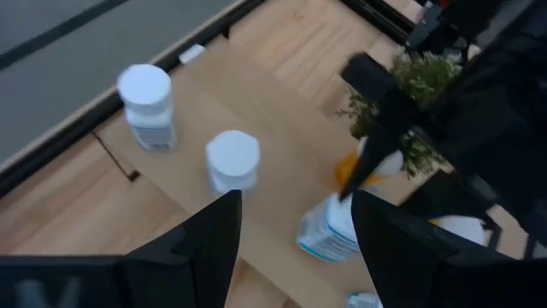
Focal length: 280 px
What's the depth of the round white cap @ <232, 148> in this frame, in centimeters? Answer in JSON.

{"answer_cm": 22.2}

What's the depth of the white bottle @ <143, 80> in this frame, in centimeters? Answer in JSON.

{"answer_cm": 22.3}

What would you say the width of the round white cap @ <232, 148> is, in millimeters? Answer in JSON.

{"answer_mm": 41}

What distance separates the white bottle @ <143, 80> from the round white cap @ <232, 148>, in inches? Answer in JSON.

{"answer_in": 3.6}

